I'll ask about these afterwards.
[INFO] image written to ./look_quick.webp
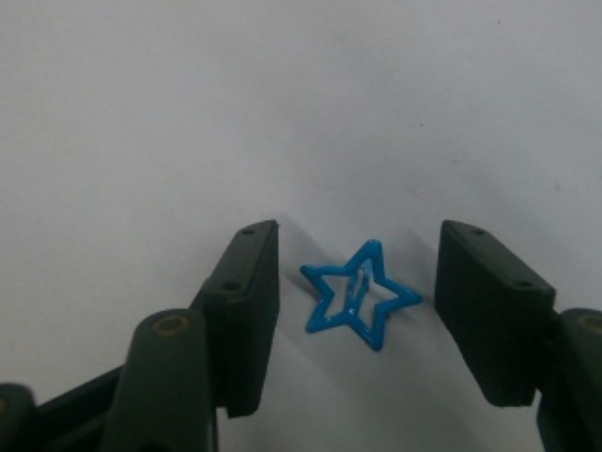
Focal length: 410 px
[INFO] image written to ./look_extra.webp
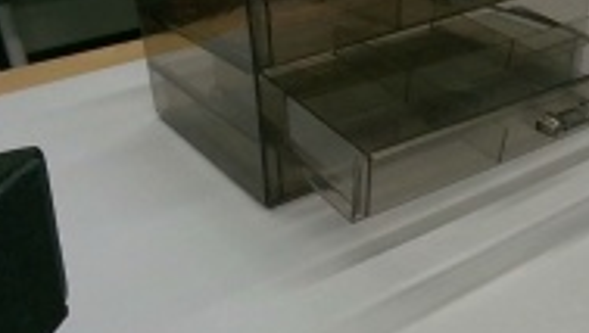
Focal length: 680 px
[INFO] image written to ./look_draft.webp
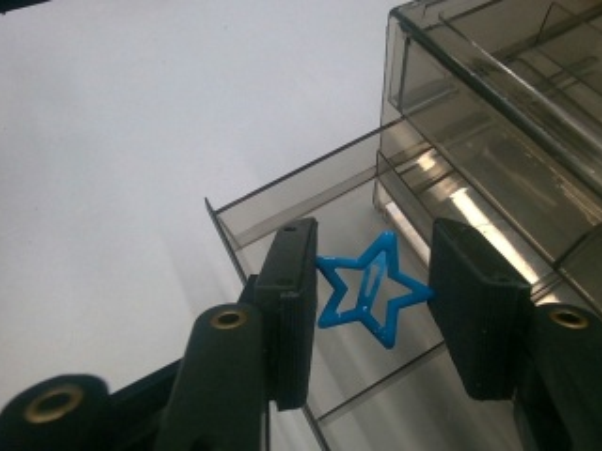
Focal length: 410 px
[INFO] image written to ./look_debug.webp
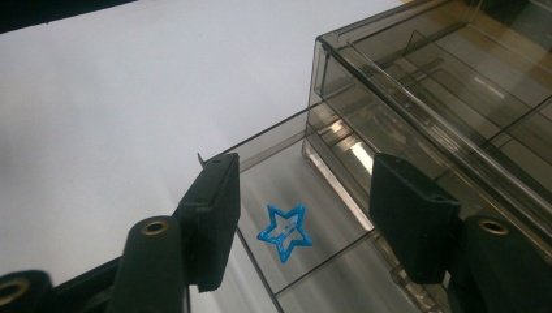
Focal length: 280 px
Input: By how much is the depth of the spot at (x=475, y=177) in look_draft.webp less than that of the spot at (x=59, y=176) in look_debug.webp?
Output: 9.4cm
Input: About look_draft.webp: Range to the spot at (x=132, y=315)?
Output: 19.2cm
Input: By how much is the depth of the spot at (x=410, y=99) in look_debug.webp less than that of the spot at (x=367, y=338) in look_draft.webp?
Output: 6.0cm
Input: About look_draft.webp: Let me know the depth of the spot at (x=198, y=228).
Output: 21.4cm
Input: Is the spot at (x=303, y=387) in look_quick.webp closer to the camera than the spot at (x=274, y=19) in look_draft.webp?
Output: yes
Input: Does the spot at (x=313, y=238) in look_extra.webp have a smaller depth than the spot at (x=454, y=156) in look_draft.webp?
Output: no
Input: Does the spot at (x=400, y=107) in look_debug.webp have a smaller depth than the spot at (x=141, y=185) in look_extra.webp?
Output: yes
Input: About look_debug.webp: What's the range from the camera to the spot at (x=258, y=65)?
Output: 28.6cm
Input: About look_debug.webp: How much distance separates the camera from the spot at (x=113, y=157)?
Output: 22.5cm
